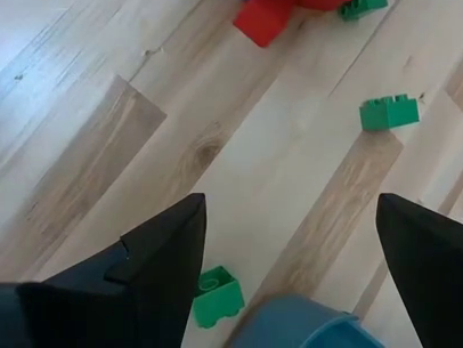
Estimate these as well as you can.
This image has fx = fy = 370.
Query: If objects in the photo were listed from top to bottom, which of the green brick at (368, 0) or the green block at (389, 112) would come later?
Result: the green block
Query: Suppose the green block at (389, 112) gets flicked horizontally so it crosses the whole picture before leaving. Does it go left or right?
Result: left
